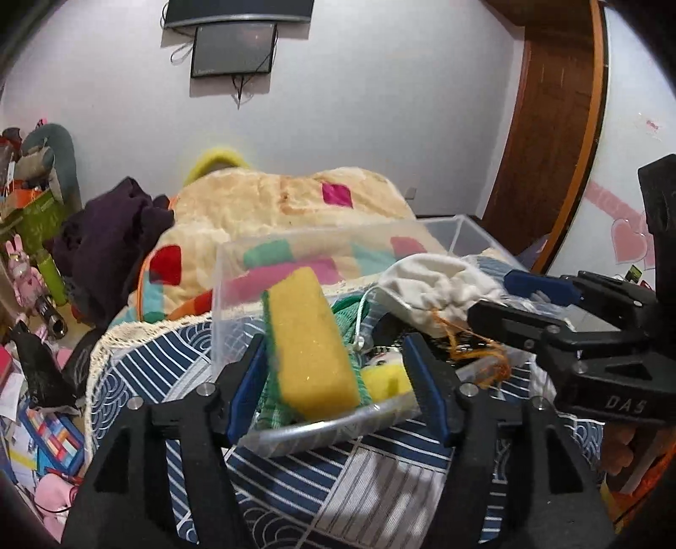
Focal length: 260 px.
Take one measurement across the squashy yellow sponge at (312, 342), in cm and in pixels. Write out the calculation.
Real size ≈ 3.1 cm
Edge pixels: (273, 356), (339, 334)
Size in the image = √((339 - 273)² + (356 - 334)²) = 70 px
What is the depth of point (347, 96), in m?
1.196
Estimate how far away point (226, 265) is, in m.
0.192
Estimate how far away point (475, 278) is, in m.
0.148
